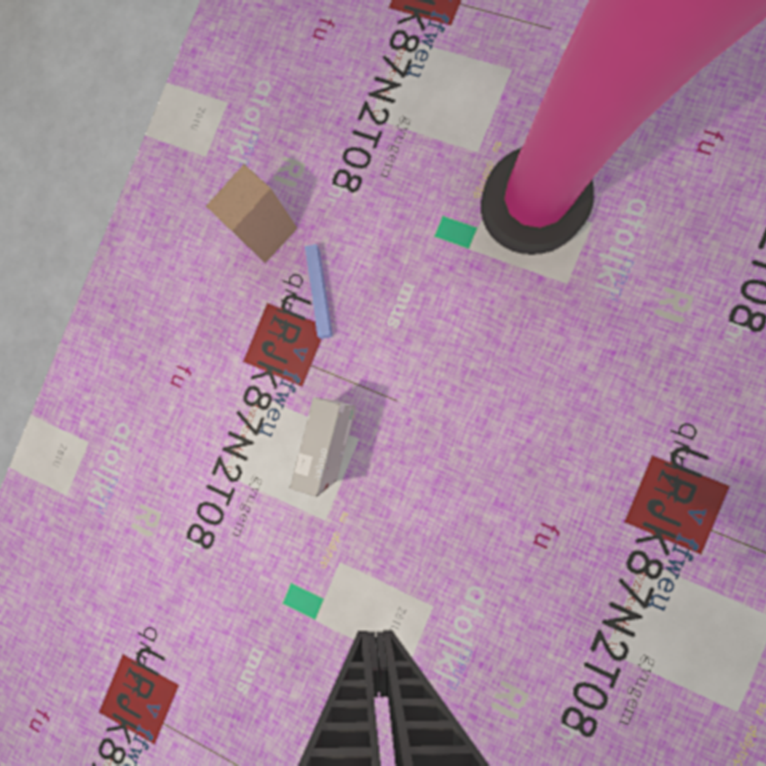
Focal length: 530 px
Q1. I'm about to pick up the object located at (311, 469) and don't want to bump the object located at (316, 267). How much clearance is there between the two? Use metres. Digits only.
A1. 0.057

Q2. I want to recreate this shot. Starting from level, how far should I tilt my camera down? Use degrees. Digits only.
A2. 85

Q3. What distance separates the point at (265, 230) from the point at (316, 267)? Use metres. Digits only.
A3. 0.054

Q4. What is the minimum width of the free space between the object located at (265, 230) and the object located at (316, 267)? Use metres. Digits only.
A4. 0.023

